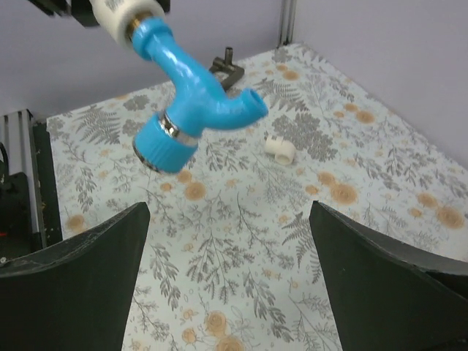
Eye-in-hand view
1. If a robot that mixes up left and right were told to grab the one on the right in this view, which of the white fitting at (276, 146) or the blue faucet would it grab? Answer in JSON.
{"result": "the blue faucet"}
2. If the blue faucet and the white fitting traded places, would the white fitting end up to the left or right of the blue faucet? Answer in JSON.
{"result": "left"}
